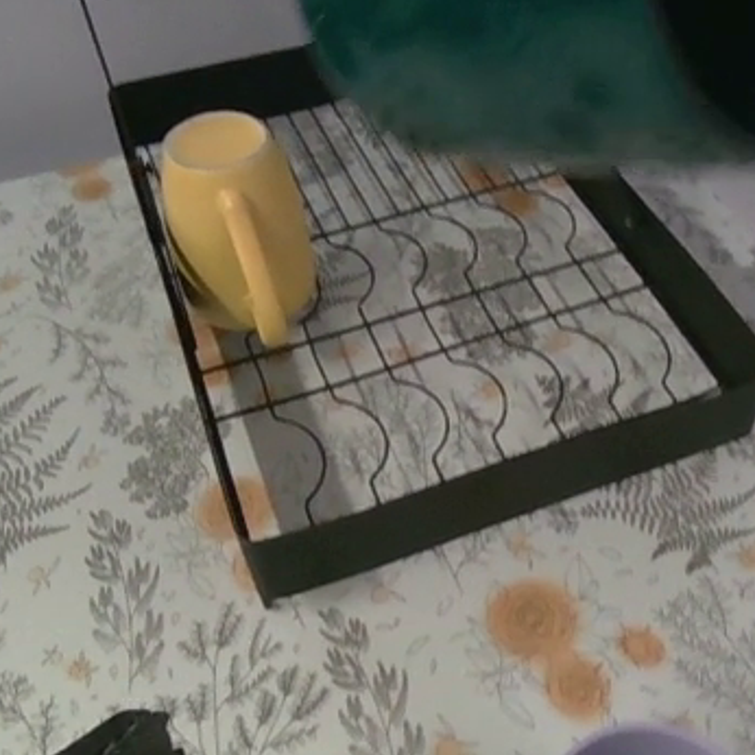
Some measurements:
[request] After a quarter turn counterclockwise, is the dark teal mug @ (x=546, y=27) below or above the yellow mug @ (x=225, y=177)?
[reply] above
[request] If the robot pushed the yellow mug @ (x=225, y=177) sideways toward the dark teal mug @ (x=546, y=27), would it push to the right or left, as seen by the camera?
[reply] right
